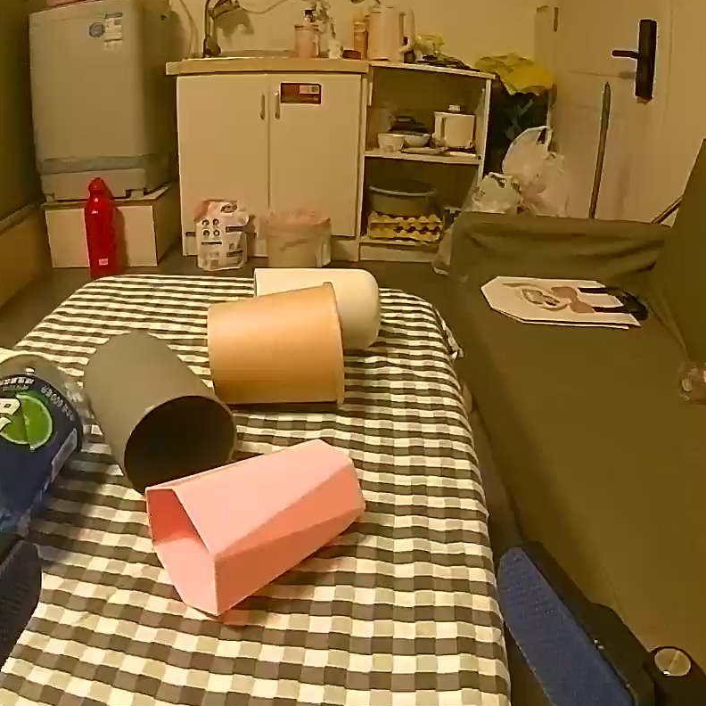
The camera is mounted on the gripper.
What distance is the brown paper cup near (274, 348) from the camera at? Answer: 36.1 centimeters
Quick one: is the brown paper cup near (274, 348) under 20 centimeters wide? (yes/no) Answer: Yes
Tell me the distance between the grey cup near (145, 396) and the brown paper cup near (274, 348). Answer: 10.1 centimeters
